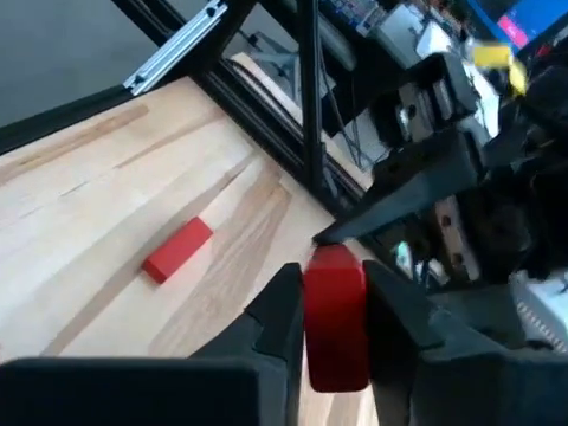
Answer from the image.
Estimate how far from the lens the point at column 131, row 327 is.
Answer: 0.293 m
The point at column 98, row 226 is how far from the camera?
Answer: 0.321 m
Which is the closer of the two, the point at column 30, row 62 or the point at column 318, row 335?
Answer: the point at column 318, row 335
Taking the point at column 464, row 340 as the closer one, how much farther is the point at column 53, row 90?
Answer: 1.276 m
